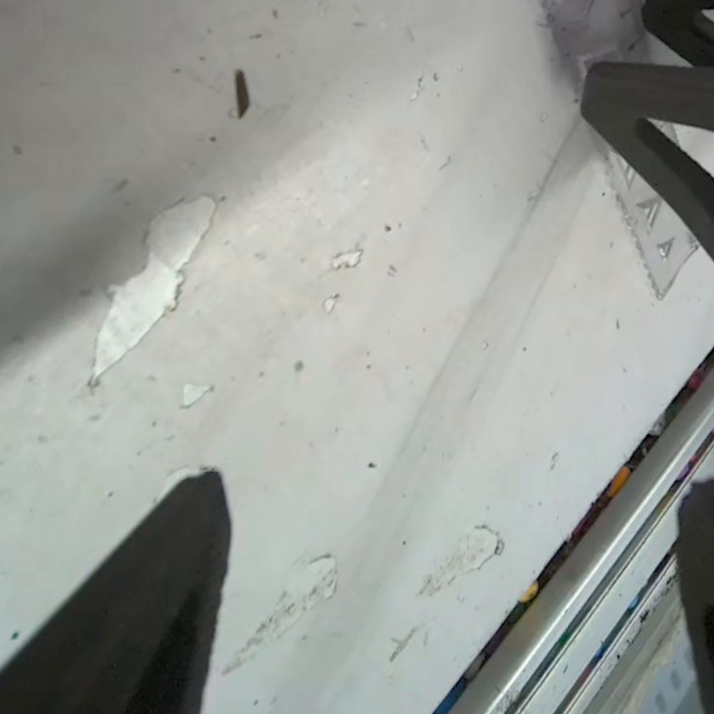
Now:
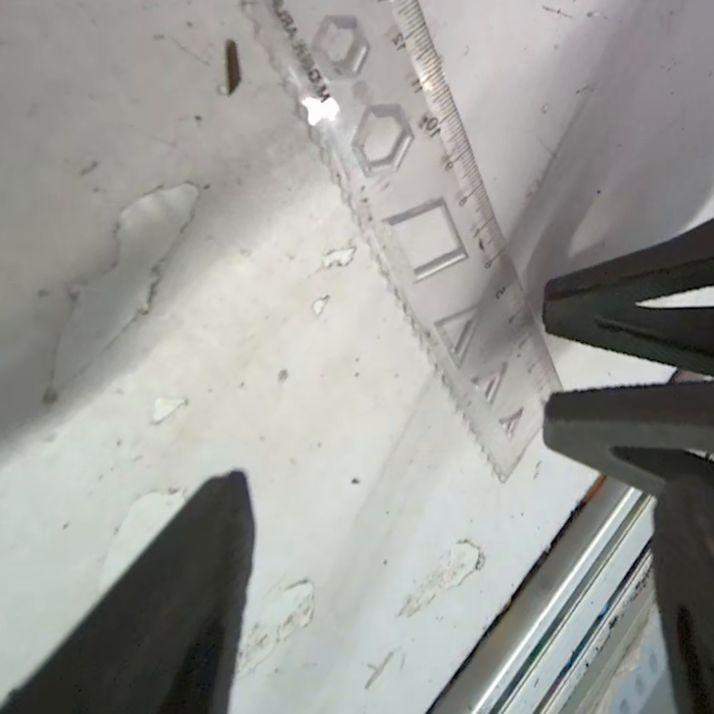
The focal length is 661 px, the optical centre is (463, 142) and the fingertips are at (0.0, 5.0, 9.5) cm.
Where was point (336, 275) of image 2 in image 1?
[345, 276]
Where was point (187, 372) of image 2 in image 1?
[211, 362]
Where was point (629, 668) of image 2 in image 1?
[661, 662]
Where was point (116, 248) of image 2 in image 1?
[145, 253]
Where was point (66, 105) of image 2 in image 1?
[99, 132]
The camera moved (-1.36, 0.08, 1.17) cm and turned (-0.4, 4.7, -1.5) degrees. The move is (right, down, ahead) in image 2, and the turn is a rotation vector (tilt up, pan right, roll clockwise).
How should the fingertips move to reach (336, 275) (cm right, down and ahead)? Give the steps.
Same point in image 1: (345, 276)
Lens distortion: small
Corrected for the turn = (345, 276) rotated by (0.4, -4.7, 1.5) degrees = (285, 270)
Disparity in x = 285 - 336 = -51 px
Pixels from centre = 285 - 463 = -178 px
Depth = (focal length × move right - pixels from centre × move ahead) / disparity = (661 × (-1.36) - (-178) × 1.17) / (-51) = (-898.96 - (-208.26)) / (-51) = -690.7 / (-51) = 13.5 cm
Right of the camera ≈ -2.6 cm
Down from the camera ≈ 2.5 cm
From the fingertips = (right, down, depth) - fingertips = (-2.6, 2.5, 13.5) - (0.0, 5.0, 9.5) = (-2.6, -2.5, 4.0) cm
Between the fingers? no
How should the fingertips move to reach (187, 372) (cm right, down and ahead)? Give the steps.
Same point in image 1: (211, 362)
Lens distortion: small
Corrected for the turn = (211, 362) rotated by (0.4, -4.7, 1.5) degrees = (142, 357)
Disparity in x = 142 - 187 = -45 px
Pixels from centre = 142 - 463 = -321 px
Depth = (focal length × move right - pixels from centre × move ahead) / disparity = (661 × (-1.36) - (-321) × 1.17) / (-45) = (-898.96 - (-375.57)) / (-45) = -523.39 / (-45) = 11.6 cm
Right of the camera ≈ -4.8 cm
Down from the camera ≈ 3.8 cm
From the fingertips = (right, down, depth) - fingertips = (-4.8, 3.8, 11.6) - (0.0, 5.0, 9.5) = (-4.8, -1.2, 2.1) cm
Between the fingers? no
